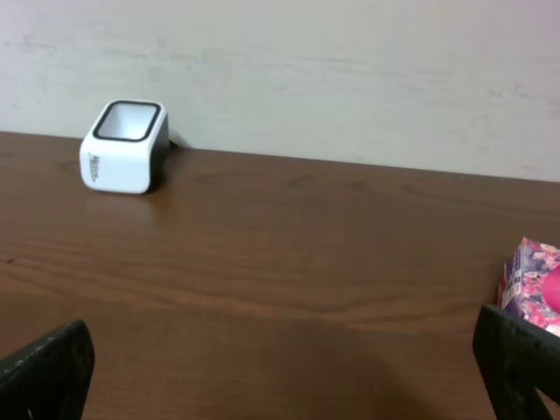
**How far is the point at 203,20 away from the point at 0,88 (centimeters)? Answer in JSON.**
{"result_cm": 34.7}

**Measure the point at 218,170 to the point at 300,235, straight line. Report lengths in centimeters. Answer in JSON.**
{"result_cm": 18.7}

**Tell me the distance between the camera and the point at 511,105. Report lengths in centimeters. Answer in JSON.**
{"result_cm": 53.7}

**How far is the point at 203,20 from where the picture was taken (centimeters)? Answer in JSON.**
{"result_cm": 50.7}

